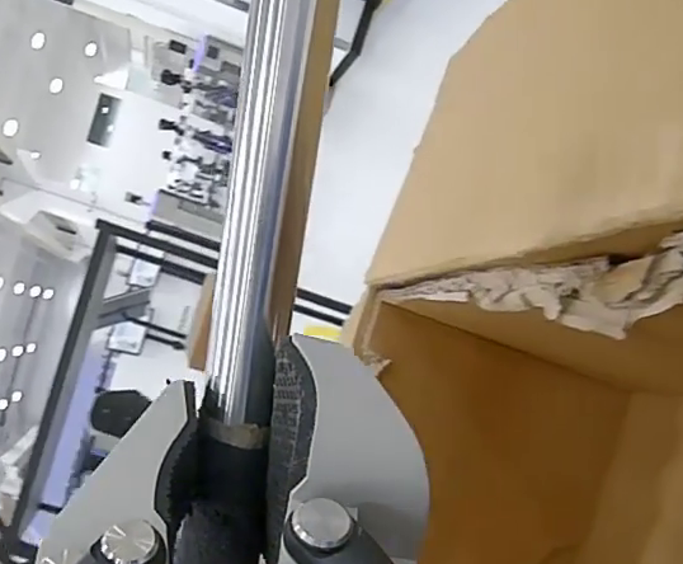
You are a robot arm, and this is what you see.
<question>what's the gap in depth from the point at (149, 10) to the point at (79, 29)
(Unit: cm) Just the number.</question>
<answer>174</answer>
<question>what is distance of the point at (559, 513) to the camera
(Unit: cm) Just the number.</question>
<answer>33</answer>
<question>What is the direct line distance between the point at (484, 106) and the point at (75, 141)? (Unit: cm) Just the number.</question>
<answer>666</answer>
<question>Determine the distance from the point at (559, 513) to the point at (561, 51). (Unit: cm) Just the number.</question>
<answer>24</answer>
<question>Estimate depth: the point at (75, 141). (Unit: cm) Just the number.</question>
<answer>612</answer>
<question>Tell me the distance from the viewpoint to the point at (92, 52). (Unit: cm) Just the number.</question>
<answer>602</answer>
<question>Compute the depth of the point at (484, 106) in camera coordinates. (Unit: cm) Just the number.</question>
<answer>24</answer>
